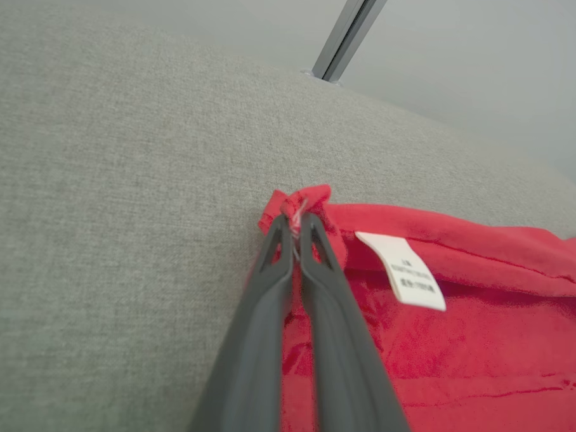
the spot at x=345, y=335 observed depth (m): 0.064
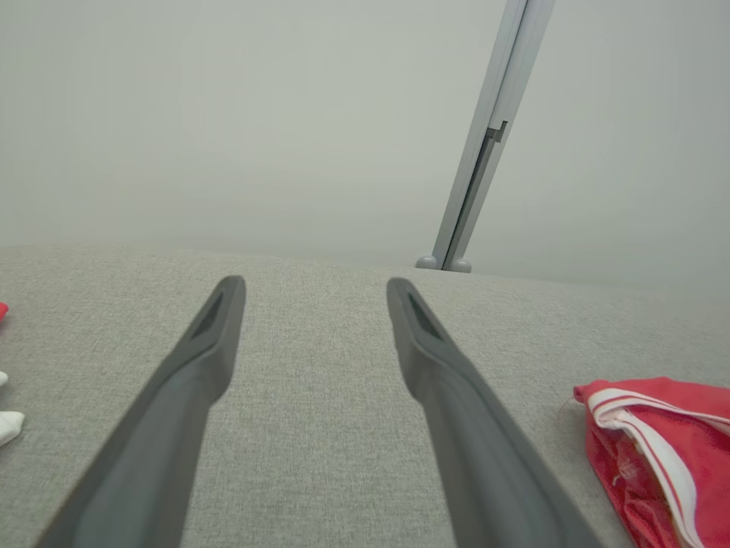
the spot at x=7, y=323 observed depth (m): 0.245
